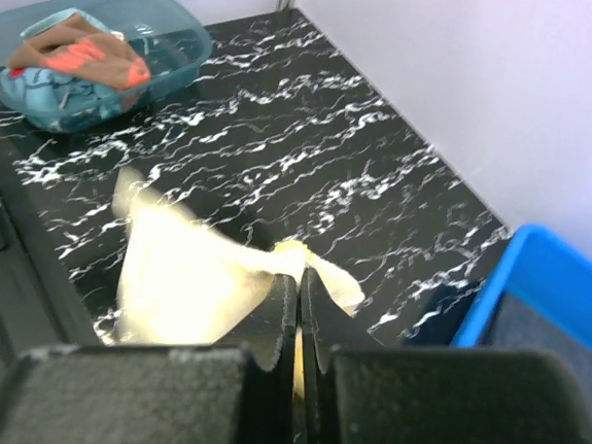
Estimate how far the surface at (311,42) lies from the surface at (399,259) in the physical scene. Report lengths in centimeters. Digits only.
56.1

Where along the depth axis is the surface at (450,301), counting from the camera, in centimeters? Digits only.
66.2

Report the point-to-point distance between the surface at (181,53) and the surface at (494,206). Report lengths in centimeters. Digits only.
69.9

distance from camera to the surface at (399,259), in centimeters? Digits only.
68.3

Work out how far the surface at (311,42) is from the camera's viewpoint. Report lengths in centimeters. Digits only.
93.5

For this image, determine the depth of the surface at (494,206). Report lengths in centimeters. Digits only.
78.6

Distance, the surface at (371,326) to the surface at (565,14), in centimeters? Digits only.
67.4

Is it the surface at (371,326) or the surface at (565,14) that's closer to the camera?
surface at (371,326)

